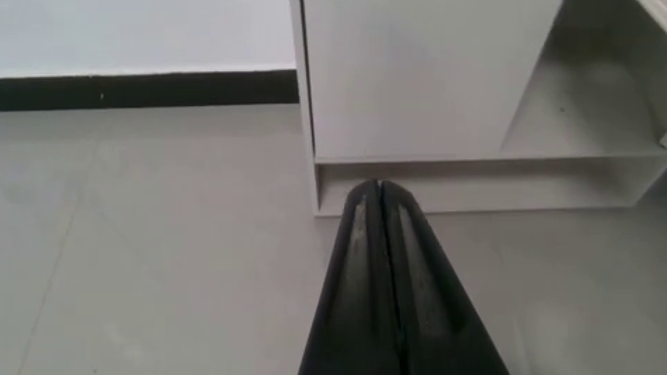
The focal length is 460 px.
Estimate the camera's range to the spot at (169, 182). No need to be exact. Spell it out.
seventy-eight centimetres
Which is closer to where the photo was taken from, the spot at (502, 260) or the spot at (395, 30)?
the spot at (395, 30)
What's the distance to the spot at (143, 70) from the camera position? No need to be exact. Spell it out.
eighty-three centimetres
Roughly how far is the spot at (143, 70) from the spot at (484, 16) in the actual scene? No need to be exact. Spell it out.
sixty-one centimetres
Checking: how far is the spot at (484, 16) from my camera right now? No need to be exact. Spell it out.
forty-six centimetres
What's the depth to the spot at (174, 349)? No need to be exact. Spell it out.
sixty-one centimetres
